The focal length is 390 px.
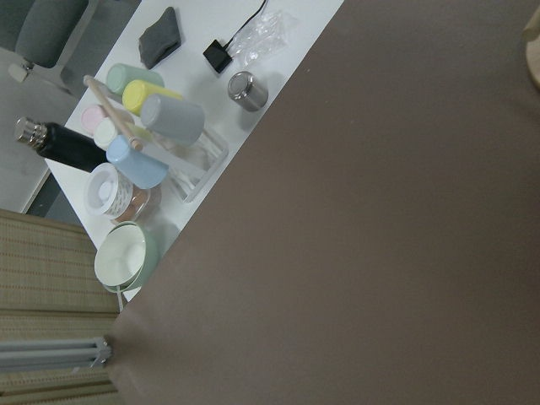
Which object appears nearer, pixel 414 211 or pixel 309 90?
pixel 414 211

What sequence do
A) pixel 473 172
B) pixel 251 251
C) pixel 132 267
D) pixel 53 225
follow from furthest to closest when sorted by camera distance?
pixel 53 225 → pixel 132 267 → pixel 251 251 → pixel 473 172

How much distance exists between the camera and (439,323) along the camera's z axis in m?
0.373

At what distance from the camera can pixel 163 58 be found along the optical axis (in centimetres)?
90.4

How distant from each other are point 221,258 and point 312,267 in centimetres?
13.9

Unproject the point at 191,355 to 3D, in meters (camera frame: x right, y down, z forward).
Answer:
(-0.104, 0.201, 0.522)

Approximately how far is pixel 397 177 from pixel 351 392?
231mm

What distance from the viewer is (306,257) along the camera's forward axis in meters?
0.466

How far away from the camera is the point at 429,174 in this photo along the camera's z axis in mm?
414

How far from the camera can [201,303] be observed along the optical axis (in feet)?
1.757

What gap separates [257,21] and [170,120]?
0.297 metres

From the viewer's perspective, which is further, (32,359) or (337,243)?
(32,359)

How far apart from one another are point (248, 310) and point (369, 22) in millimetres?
399

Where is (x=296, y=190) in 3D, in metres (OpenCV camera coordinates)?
(0.033, -0.019, 0.499)

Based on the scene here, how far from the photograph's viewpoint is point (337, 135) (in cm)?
48.6

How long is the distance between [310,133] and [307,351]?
265 mm

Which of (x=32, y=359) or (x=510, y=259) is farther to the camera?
(x=32, y=359)

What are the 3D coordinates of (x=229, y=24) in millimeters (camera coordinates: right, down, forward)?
(-83, -372, 807)

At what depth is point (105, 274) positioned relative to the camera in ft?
2.314

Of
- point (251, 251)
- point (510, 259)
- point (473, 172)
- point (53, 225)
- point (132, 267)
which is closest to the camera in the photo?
point (510, 259)

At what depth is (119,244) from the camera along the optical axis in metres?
0.729

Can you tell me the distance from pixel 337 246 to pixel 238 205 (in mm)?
161

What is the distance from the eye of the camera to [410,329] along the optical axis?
0.386 m
